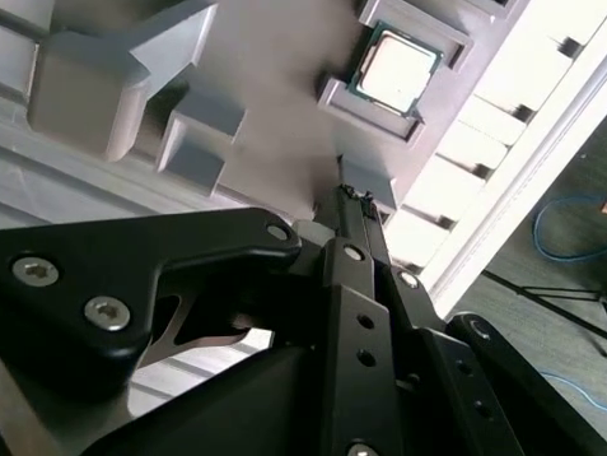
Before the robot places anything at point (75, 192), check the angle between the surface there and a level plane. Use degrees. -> 0
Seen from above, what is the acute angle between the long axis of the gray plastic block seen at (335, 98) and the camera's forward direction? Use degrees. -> 69
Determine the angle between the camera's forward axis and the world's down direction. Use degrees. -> 29
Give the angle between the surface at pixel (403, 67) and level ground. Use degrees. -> 1
